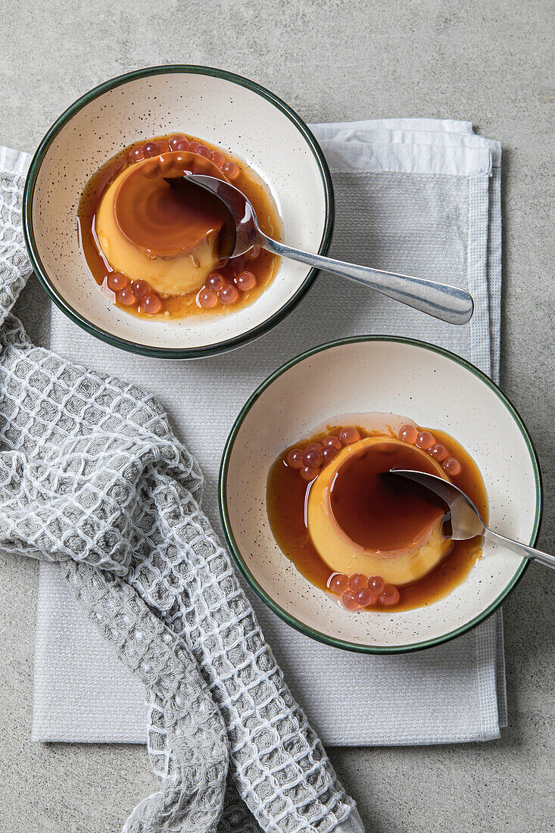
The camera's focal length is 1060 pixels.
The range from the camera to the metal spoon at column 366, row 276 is 55 centimetres.
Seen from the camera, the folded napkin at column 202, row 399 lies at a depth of 59 centimetres.
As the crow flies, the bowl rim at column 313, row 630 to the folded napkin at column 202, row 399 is 14 centimetres.
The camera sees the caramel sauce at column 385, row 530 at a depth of 56 centimetres.
